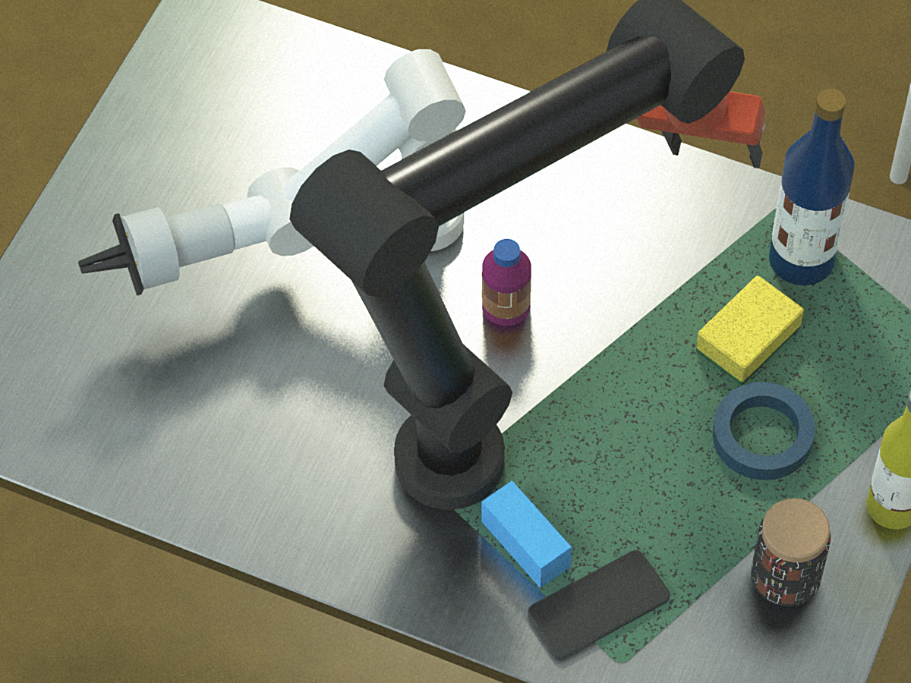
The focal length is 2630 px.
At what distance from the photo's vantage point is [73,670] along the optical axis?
373.8cm

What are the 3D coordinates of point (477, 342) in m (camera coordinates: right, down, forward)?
(0.025, 0.001, 2.968)

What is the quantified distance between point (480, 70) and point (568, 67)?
145 mm

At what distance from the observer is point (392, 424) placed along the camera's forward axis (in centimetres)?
291.3

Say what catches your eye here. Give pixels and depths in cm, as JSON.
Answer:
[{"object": "block", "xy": [526, 534], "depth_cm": 278.5}]

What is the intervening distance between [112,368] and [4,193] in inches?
50.87

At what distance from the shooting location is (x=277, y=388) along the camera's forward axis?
115.68 inches

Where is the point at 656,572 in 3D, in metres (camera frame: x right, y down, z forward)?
(0.214, 0.247, 2.805)

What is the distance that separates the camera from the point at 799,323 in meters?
2.957

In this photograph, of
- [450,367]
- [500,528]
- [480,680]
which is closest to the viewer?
[450,367]

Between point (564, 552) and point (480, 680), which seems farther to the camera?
point (480, 680)

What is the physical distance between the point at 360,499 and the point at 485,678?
92.7 centimetres

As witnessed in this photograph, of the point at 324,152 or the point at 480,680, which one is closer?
the point at 324,152

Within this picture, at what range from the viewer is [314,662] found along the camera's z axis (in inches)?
147.32

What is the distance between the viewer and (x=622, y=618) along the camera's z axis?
277.5cm

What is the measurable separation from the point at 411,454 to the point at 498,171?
52.8 cm

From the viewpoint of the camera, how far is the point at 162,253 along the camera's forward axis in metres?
2.852

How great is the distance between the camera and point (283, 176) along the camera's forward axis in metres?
2.920
